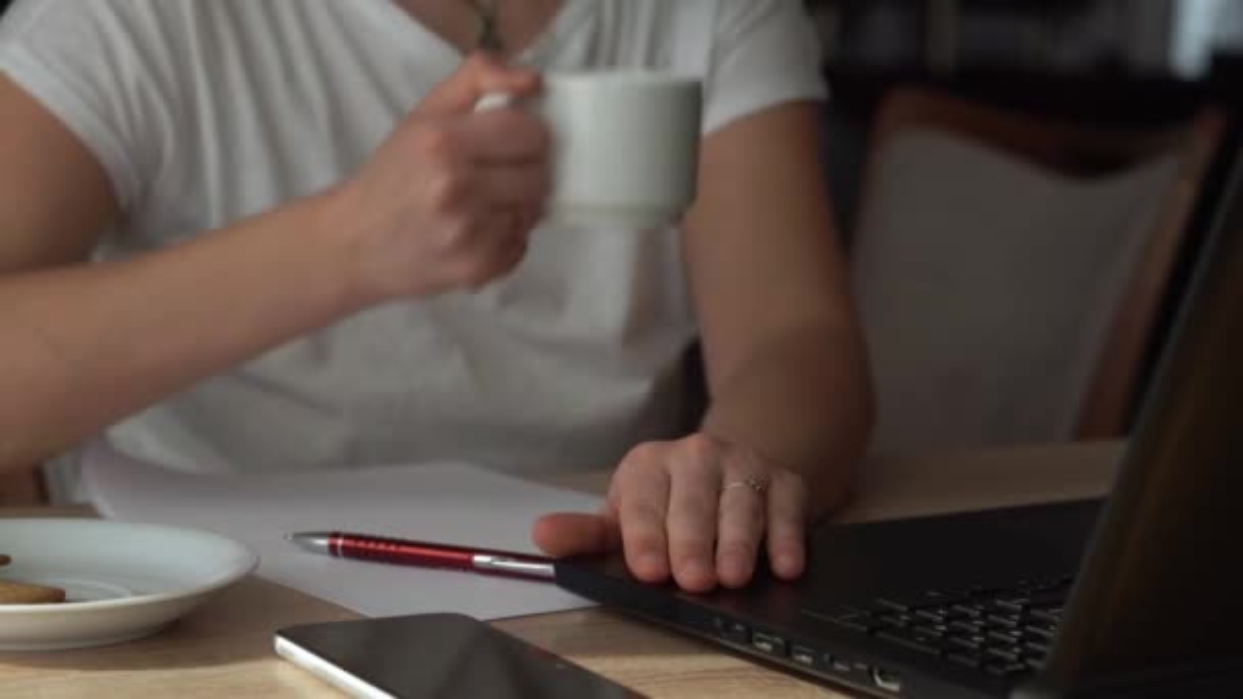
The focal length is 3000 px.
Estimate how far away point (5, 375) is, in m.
1.59
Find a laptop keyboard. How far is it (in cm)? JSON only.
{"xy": [968, 624], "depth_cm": 122.1}
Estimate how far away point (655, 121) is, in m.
1.40
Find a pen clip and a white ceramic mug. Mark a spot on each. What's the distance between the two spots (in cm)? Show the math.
Pen clip: at (512, 567), depth ≈ 137.5 cm
White ceramic mug: at (620, 146), depth ≈ 138.4 cm
Difference across the image ≈ 20.0 cm
Depth difference = 138.4 − 137.5 = 0.9 cm
Distance = √(difference across the image² + depth difference²) = √(20.0² + 0.9²) = 20.0 cm
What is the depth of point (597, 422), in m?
1.97
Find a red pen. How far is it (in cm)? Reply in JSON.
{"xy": [422, 554], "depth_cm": 138.8}
